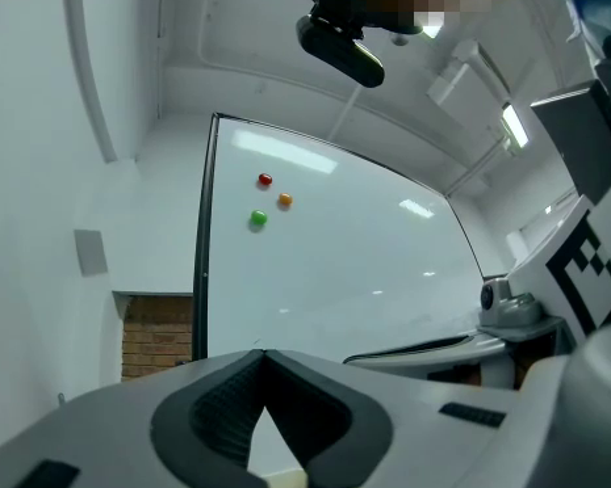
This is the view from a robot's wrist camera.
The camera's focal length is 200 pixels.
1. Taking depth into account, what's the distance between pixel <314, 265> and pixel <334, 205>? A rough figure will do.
Looks like 17 centimeters.
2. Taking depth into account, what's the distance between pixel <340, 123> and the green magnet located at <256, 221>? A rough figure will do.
Looks like 207 centimeters.
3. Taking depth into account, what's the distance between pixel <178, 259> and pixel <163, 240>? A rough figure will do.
Looks like 14 centimeters.
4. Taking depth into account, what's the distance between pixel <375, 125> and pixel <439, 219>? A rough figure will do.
Looks like 183 centimeters.
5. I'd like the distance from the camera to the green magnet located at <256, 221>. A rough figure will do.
About 33 centimeters from the camera.
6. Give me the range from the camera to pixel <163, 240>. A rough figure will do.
Its depth is about 88 centimeters.
